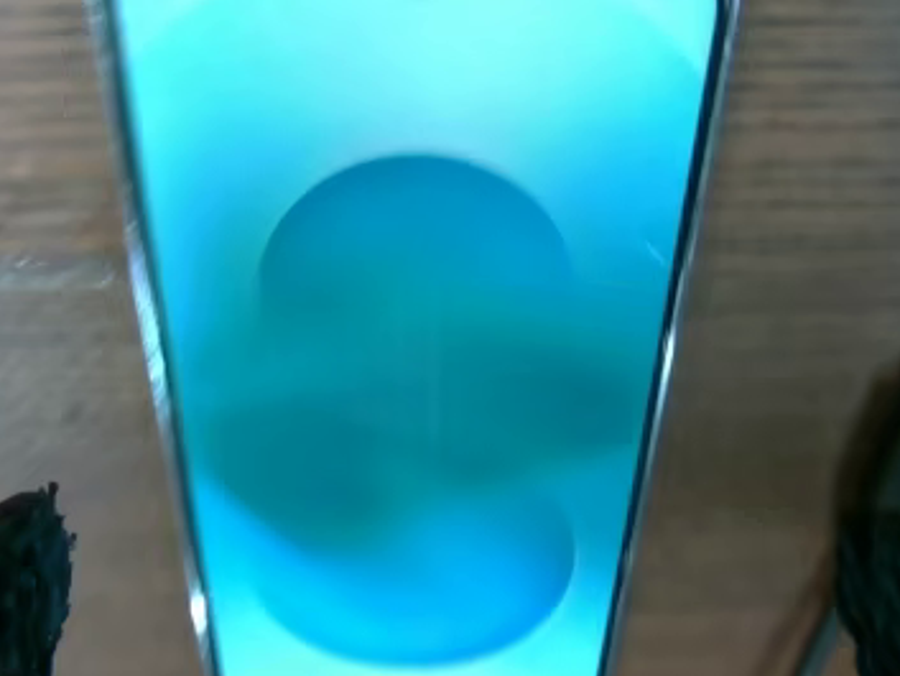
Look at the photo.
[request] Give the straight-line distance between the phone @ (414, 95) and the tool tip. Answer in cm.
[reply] 5.2
